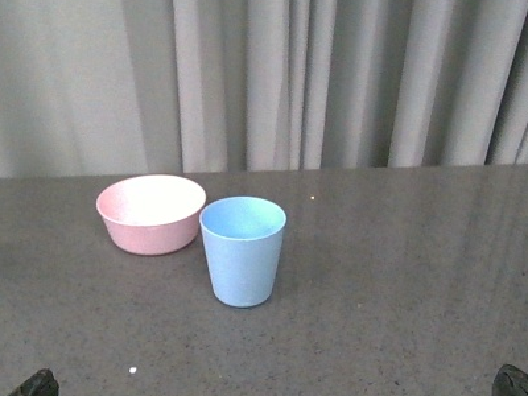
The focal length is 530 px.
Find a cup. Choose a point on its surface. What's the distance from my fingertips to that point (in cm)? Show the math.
Where the fingertips would meet: pixel (271, 381), depth ≈ 10.0 cm
Cup: pixel (243, 227), depth ≈ 50.5 cm
Forward = object depth − fingertip depth = 50.5 − 10.0 = 40.5 cm
Right of the fingertips ≈ 0.5 cm
Down from the fingertips ≈ -5.7 cm
Distance = √(forward² + right² + down²) = √(40.5² + 0.5² + (-5.7)²) = 40.9 cm
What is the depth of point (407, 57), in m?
0.683
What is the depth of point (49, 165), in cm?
75.6
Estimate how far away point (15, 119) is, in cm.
70.9
